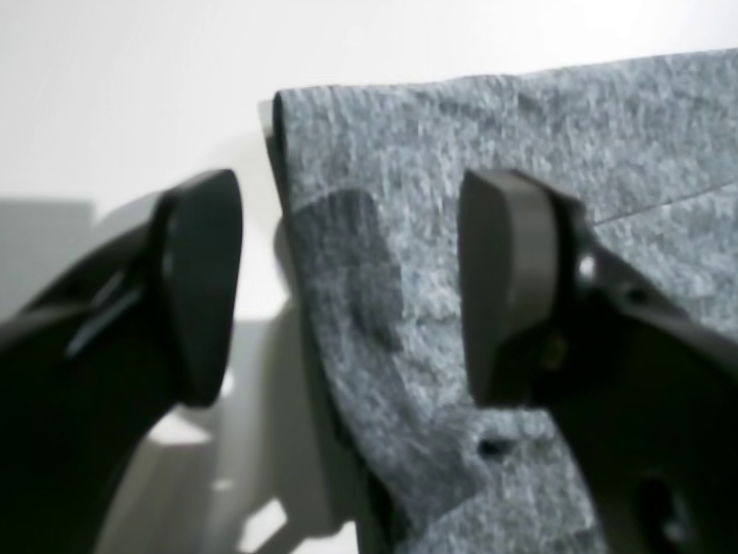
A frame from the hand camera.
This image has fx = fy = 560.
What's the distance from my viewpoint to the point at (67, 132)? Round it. Approx. 15 cm
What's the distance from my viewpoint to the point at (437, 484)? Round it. Approx. 15 cm
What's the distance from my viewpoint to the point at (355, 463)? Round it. Approx. 15 cm
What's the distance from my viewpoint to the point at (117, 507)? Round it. Approx. 14 cm
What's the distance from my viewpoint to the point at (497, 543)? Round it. Approx. 16 cm
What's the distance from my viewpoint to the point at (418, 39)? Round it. Approx. 18 cm
